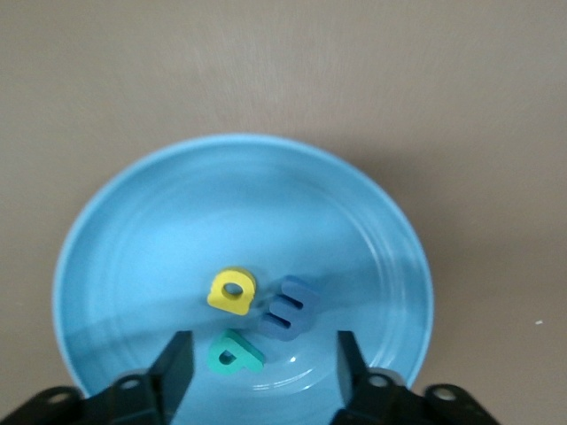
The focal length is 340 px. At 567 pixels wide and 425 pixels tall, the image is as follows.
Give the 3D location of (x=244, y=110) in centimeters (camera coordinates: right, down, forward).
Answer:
(-2.2, -5.6, 18.1)

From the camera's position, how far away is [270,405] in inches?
8.39

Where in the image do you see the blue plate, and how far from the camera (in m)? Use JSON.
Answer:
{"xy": [134, 230], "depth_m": 0.181}

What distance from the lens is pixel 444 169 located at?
191 millimetres

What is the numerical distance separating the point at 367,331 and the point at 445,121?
4.99 inches

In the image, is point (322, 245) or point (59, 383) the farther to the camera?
point (59, 383)

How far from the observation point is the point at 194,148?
160mm

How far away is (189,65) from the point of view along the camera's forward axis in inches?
6.88

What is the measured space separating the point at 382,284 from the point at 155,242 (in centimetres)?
12.8

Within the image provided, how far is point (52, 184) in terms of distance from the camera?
186 millimetres

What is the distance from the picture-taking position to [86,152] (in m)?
0.183

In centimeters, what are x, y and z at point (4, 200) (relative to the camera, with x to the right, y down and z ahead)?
(-15.5, -0.9, 18.8)

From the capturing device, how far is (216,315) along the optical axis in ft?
0.659

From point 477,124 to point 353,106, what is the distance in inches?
2.73

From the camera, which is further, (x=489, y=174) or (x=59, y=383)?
(x=59, y=383)

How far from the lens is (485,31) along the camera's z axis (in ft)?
0.576

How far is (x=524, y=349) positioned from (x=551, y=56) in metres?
0.175
